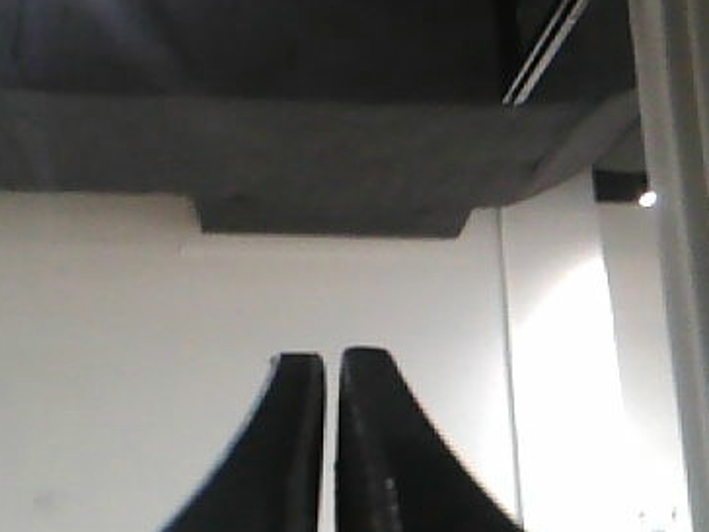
[INFO] point [242, 12] distance from lens (metres): 2.19
[INFO] depth reading for point [663, 217] (metres): 1.61
[INFO] depth to point [281, 297] (metres): 3.30
[INFO] depth reading for point [690, 410] (metres): 1.54
